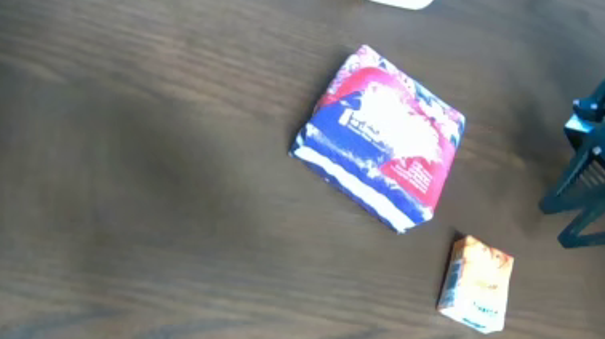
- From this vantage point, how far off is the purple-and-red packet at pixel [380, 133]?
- Roughly 46.4 cm
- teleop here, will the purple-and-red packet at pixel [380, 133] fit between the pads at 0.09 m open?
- No
